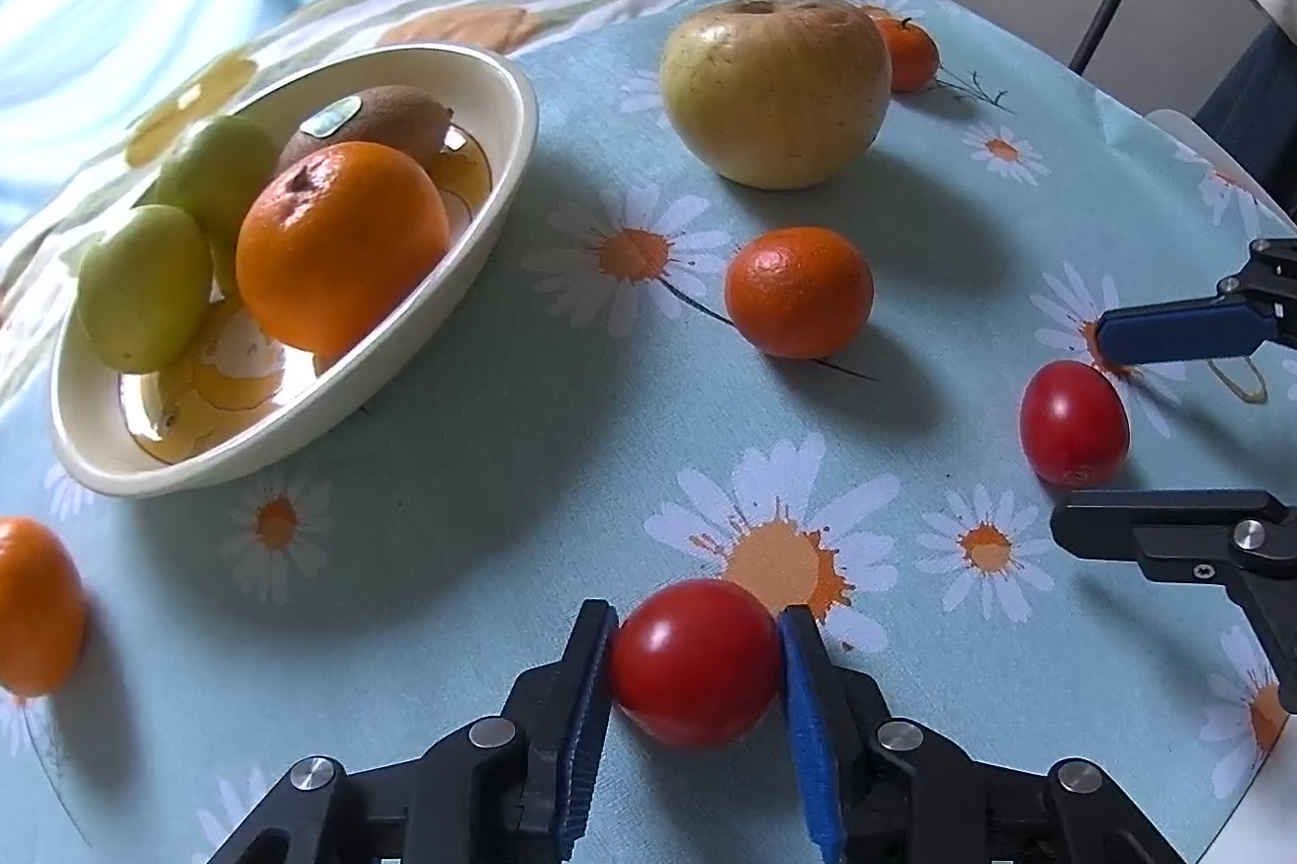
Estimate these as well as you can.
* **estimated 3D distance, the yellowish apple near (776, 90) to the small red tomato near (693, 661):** 13.9 cm.
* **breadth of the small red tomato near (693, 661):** 3.1 cm.
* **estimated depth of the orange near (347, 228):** 11.5 cm.
